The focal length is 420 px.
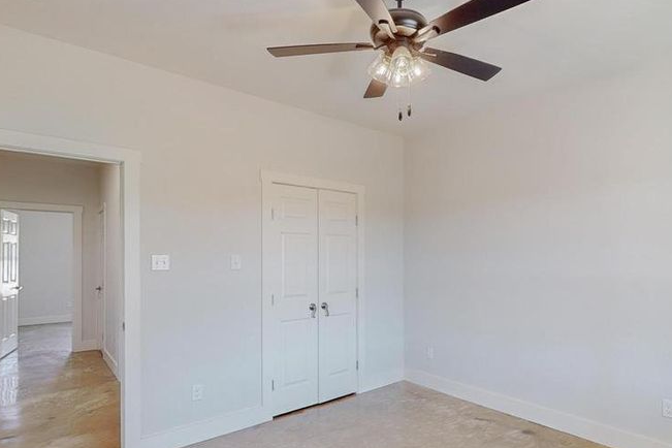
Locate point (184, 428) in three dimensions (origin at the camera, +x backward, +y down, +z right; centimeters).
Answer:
(-316, 156, -115)

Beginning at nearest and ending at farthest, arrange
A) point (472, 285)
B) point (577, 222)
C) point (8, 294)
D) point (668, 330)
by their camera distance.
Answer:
point (668, 330) < point (577, 222) < point (472, 285) < point (8, 294)

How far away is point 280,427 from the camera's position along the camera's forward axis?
3.45 metres

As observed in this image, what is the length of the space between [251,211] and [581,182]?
8.90 ft

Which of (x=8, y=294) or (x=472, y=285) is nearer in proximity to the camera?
(x=472, y=285)

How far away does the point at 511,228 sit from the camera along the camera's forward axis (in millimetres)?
3754

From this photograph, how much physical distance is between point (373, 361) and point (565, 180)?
259cm

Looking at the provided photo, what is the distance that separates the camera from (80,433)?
11.2 feet

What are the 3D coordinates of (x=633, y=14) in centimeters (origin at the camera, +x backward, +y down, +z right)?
(-239, -117, 168)

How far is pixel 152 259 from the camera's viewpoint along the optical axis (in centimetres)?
313

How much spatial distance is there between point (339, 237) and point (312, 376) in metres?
1.38

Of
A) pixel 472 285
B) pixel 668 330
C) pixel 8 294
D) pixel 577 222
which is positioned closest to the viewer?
pixel 668 330

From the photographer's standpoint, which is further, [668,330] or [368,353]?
[368,353]

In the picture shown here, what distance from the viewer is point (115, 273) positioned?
202 inches

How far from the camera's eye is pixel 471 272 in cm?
406

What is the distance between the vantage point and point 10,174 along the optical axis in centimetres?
593

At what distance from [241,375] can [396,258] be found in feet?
7.05

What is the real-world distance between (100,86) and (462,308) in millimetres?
3541

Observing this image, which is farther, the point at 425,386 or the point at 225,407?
the point at 425,386

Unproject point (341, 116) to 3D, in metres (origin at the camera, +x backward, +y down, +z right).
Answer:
(-4.20, -1.04, 0.06)

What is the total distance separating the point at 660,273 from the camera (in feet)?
9.23

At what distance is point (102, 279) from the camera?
6.23 m

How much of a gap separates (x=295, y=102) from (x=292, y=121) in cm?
18
